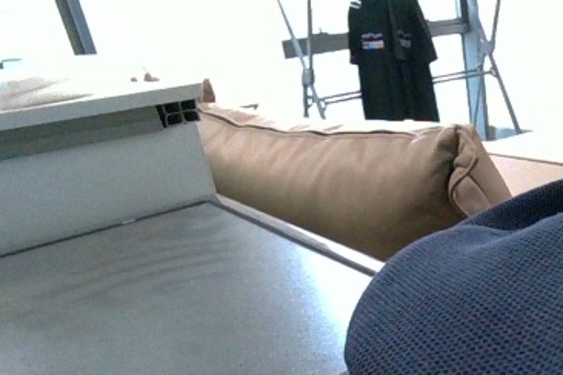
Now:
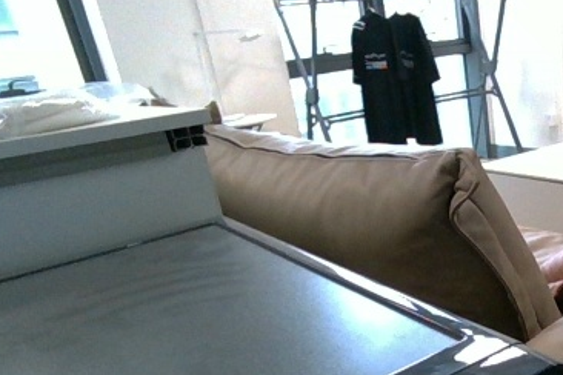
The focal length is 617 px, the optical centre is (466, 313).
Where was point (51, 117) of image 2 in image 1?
[38, 91]
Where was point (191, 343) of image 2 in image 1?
[183, 321]
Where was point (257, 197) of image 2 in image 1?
[252, 176]
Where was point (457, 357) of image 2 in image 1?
hidden
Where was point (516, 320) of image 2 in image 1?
hidden
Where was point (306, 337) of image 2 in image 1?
[302, 314]
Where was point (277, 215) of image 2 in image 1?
[272, 194]
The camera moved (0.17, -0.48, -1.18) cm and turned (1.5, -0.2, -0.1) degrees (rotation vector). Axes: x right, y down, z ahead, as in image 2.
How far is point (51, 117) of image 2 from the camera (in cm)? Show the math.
Match in image 1: (38, 91)
Lens distortion: too large to triangulate
Depth ≈ 58.8 cm
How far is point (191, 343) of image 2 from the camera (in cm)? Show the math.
Match in image 1: (183, 321)
Lens distortion: small
With the camera's turn undone = (183, 321) rotated by (-1.5, 0.2, 0.1) degrees = (185, 337)
Disparity in x = 185 - 191 = -6 px, too small to triangulate
Depth ≈ 37.6 cm
